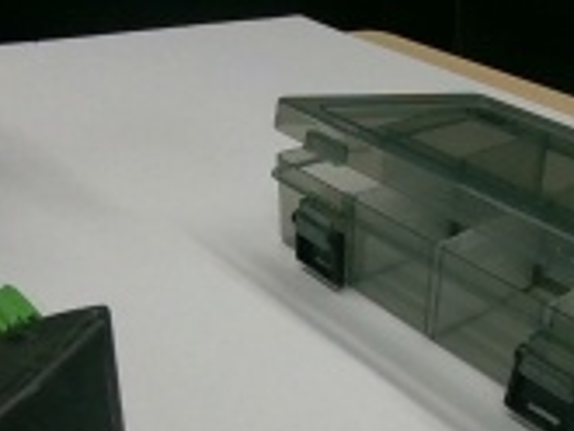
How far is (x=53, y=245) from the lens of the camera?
345 millimetres

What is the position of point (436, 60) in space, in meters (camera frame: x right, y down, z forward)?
(0.137, -0.141, 0.691)

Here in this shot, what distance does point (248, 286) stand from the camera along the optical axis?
1.034 feet

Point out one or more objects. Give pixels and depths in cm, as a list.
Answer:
- box [558, 265]: 21.4 cm
- block [1, 307]: 29.1 cm

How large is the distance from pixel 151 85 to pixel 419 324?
32.3 centimetres

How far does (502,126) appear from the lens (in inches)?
14.96

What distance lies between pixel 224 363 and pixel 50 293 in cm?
8.2

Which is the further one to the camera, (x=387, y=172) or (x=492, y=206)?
(x=387, y=172)

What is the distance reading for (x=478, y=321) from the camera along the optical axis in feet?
0.83

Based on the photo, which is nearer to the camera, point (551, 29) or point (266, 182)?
point (266, 182)

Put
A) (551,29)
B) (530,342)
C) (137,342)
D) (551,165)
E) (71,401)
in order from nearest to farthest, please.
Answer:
(71,401) < (530,342) < (137,342) < (551,165) < (551,29)

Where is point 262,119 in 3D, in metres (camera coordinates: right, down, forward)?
(-0.013, -0.059, 0.493)

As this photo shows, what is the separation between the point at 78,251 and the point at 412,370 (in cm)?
15.7

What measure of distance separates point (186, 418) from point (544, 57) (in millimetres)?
1724

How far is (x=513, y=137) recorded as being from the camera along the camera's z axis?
14.86 inches

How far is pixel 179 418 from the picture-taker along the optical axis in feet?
0.80

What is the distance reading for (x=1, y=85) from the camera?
1.746 ft

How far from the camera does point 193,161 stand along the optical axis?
43.1 cm
